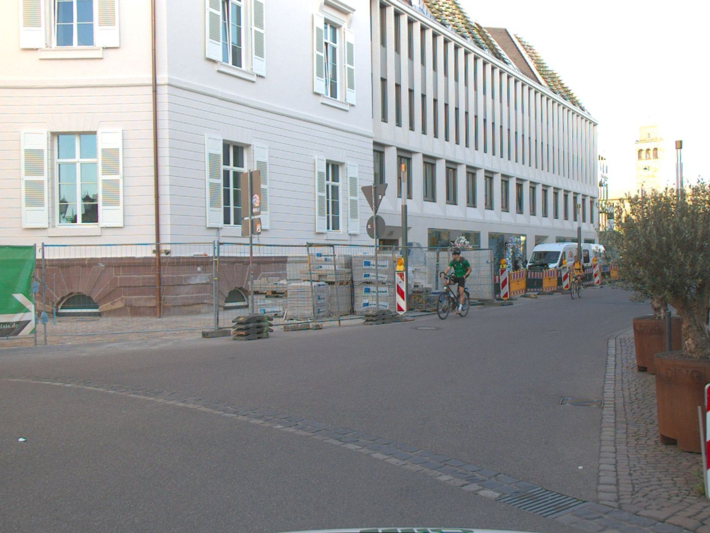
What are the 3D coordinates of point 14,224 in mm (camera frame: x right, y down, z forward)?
(-10033, -1182, 21486)

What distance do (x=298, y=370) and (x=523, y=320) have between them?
9.53m

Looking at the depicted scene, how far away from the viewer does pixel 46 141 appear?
2138cm

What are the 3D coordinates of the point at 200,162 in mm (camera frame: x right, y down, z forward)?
(-4724, -3027, 22128)

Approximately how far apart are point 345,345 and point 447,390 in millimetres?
4214

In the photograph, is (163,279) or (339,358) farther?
(163,279)

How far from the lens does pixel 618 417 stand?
297 inches

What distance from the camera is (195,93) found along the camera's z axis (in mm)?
21975

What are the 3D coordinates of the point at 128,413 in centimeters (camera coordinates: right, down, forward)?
(-237, 147, 758)

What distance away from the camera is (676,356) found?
6.41 m

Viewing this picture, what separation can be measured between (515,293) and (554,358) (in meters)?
17.9

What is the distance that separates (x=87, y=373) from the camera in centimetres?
1032

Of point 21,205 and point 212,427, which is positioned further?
point 21,205

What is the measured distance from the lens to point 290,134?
25884mm

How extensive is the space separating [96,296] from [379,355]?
1248cm

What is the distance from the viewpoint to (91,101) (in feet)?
70.1

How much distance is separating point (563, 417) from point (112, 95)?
1776cm

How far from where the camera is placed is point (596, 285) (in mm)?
38587

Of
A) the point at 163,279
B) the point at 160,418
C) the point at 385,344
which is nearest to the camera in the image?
the point at 160,418

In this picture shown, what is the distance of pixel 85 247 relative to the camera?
21.5 m

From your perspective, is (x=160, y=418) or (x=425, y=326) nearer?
(x=160, y=418)

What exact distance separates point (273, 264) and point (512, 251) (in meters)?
24.5

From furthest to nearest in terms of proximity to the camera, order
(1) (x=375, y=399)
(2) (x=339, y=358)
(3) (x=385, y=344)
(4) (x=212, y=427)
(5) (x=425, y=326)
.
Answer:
(5) (x=425, y=326), (3) (x=385, y=344), (2) (x=339, y=358), (1) (x=375, y=399), (4) (x=212, y=427)
